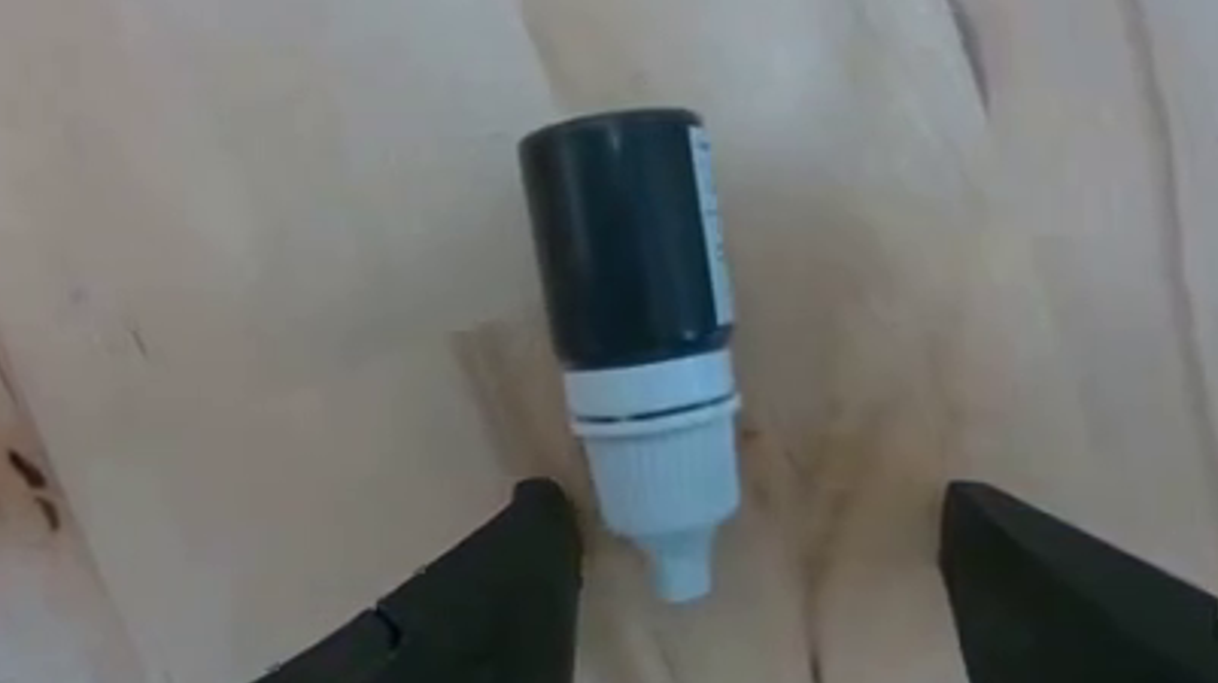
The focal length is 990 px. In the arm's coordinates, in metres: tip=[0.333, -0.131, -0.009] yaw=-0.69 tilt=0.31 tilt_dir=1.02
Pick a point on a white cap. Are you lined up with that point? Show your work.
White cap: pixel (666, 468)
Spot straight below the gripper: (766, 513)
Gap right in the image ≈ -0.010 m
Gap up in the image ≈ 0.007 m
Image right, in the arm's axes = (cos(yaw), sin(yaw)) = (cos(-0.69), sin(-0.69)) = (0.771, -0.637)
Image up, in the arm's axes = (-sin(yaw), cos(yaw)) = (0.637, 0.771)
Move = gap right × image right + gap up × image up = -0.010 × (0.771, -0.637) + 0.007 × (0.637, 0.771) = (-0.003, 0.012) m
Target = tip + move = (0.333, -0.131) + (-0.003, 0.012) = (0.330, -0.119) m
Length of the move = √((-0.003)² + 0.012²) = 0.012 m
Lined up (within 0.02 m)? 0.012 < 0.02, so yes
